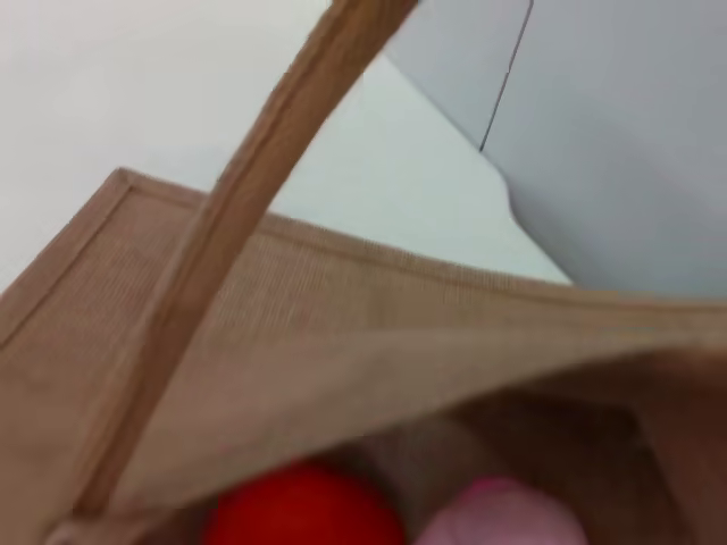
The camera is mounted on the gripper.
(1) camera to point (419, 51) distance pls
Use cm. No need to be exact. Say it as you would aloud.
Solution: Fifty-nine centimetres.
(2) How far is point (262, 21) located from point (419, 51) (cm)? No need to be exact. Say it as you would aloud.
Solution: Fifteen centimetres.
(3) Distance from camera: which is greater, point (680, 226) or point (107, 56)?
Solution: Point (107, 56).
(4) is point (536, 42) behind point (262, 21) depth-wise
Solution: Nope.
